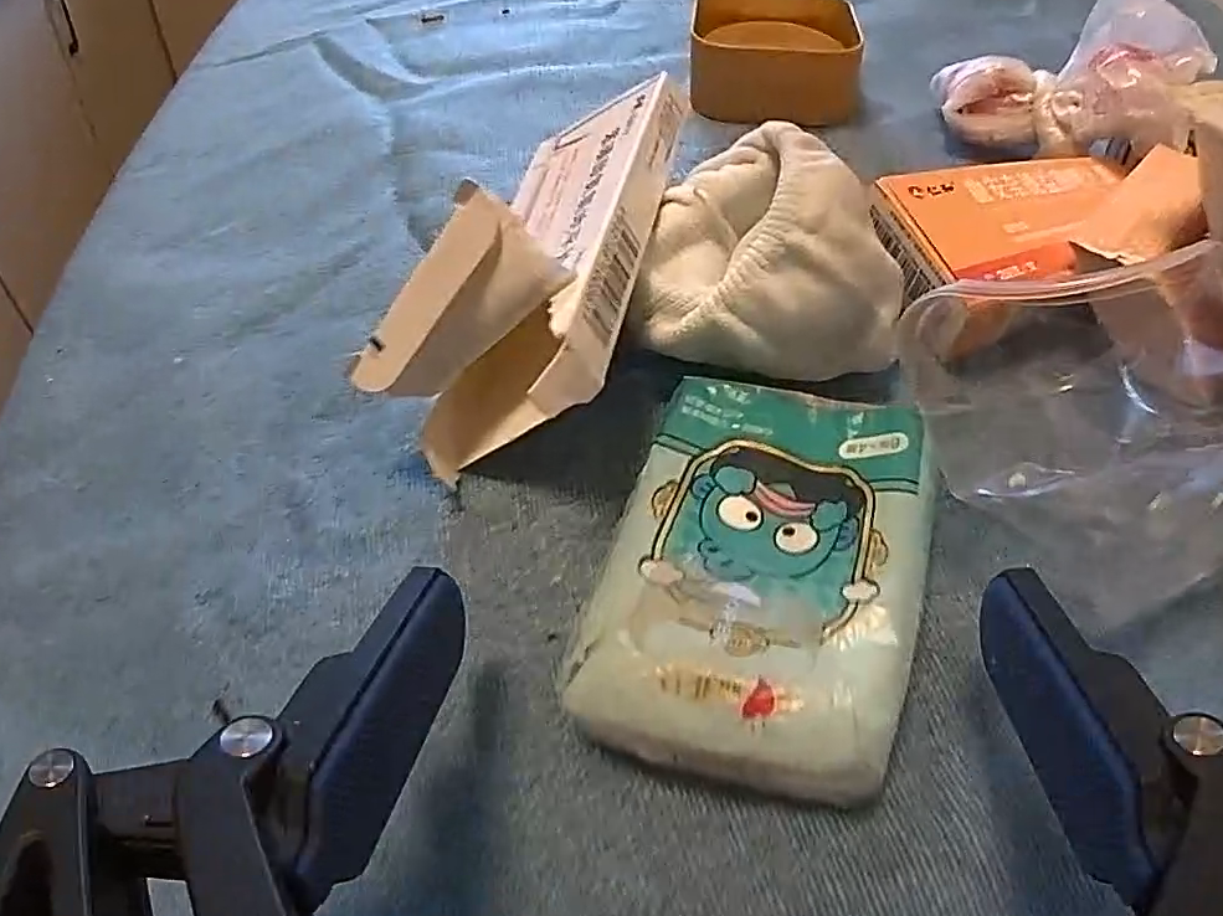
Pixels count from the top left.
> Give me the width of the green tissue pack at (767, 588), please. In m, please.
0.055 metres
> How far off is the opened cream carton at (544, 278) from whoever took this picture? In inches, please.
5.5 inches
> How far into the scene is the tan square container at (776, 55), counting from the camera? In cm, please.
24.8 centimetres
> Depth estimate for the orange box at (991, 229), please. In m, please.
0.188 metres
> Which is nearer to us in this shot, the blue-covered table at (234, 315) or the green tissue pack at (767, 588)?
the green tissue pack
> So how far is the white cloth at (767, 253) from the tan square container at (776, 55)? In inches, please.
5.0 inches
